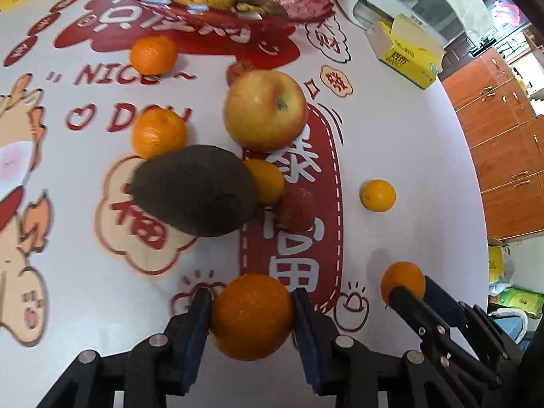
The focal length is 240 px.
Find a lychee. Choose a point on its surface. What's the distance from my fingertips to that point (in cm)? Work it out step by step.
Where the fingertips would meet: pixel (247, 297), depth: about 13.1 cm
Lychee: pixel (296, 209), depth: about 16.6 cm
Ahead = object depth - fingertip depth = 16.6 - 13.1 = 3.5 cm
Right of the fingertips: about 3.4 cm
Down from the fingertips: about -5.2 cm
Distance = sqrt(ahead^2 + right^2 + down^2) = sqrt(3.5^2 + 3.4^2 + (-5.2)^2) = 7.1 cm
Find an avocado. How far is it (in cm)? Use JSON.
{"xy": [195, 188], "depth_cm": 12.7}
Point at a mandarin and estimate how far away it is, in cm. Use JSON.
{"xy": [251, 316], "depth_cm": 9.6}
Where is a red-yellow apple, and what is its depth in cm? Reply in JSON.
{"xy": [266, 109], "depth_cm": 14.7}
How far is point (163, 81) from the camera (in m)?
0.184
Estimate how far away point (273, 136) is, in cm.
16.1
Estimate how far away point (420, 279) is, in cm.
14.7
